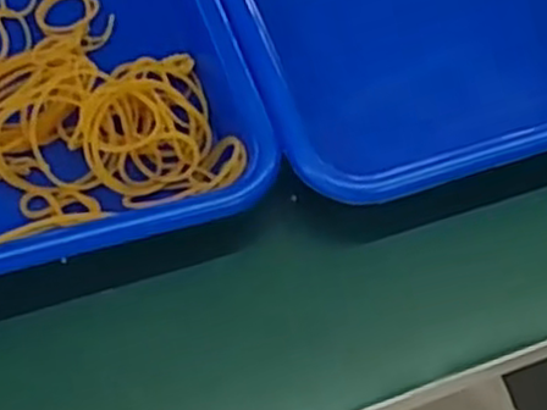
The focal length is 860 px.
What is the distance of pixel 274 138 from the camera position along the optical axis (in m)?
0.35

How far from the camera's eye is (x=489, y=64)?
1.374 ft

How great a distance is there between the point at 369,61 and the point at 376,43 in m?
0.01

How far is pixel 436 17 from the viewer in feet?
1.42

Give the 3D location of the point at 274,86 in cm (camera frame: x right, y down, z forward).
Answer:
(0.0, -5.1, 36.5)

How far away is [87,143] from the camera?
348 millimetres

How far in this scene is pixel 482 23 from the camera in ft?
1.41

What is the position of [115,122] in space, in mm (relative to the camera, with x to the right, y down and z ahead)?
(-66, -35, 359)

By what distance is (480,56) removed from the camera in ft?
1.38

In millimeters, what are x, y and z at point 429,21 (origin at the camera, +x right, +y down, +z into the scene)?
(80, -94, 431)

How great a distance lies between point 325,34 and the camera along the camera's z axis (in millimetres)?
417

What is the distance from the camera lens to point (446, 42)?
42.5cm

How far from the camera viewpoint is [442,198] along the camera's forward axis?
0.38m

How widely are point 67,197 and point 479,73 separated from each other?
0.20m
